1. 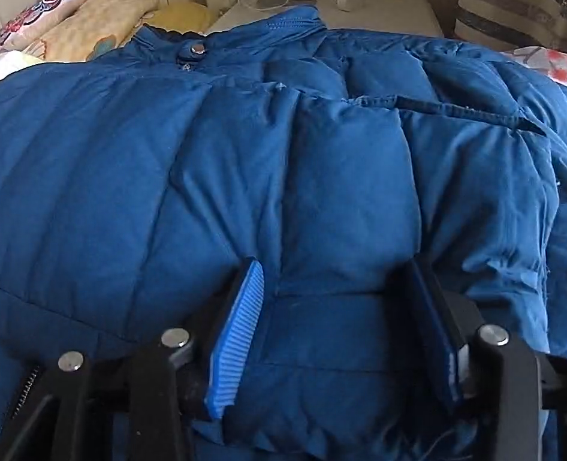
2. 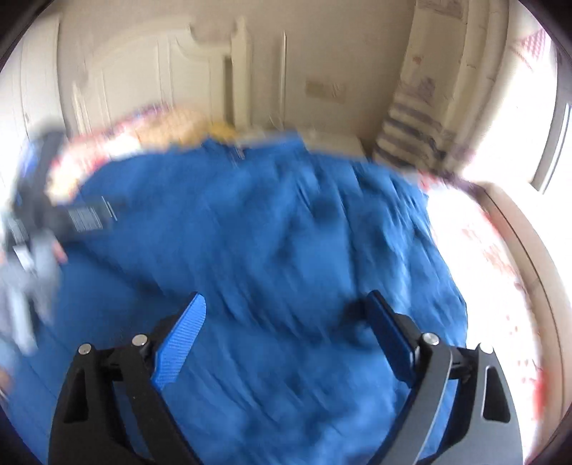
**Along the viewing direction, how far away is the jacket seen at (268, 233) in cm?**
16.0

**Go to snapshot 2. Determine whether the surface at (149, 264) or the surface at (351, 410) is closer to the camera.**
surface at (351, 410)

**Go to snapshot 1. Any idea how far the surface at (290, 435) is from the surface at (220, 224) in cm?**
7.0

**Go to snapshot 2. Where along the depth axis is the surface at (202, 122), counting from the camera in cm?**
90.4

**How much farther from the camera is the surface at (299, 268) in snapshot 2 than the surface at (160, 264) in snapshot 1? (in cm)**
2.2

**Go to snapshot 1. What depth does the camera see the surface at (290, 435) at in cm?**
9.3

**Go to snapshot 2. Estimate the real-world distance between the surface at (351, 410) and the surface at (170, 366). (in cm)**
10.3

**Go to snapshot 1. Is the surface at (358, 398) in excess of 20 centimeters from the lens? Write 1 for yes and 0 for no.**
0

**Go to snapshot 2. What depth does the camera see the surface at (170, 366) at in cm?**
6.5

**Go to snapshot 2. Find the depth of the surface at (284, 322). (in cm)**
12.7

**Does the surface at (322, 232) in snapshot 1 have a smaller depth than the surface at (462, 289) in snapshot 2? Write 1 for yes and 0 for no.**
1

